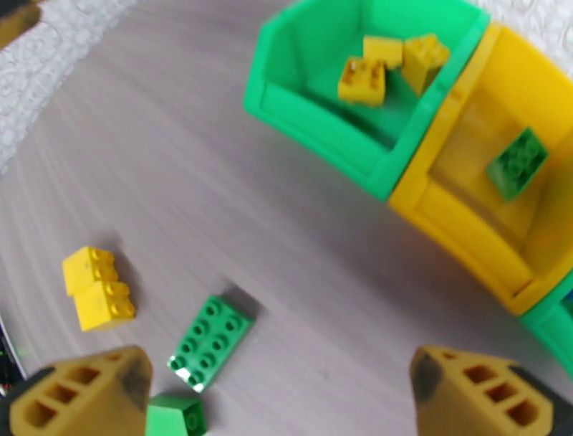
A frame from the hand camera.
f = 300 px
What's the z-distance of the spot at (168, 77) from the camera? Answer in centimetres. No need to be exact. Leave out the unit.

27

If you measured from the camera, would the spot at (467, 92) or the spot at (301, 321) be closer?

spot at (467, 92)

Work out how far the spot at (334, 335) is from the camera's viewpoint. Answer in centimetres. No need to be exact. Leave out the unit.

19

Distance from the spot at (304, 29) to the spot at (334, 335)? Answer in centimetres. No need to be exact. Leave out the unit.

21

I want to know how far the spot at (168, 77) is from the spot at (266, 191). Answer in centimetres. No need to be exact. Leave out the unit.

17

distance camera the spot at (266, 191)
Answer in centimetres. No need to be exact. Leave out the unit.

22

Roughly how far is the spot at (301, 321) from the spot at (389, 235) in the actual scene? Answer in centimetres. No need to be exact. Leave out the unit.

8

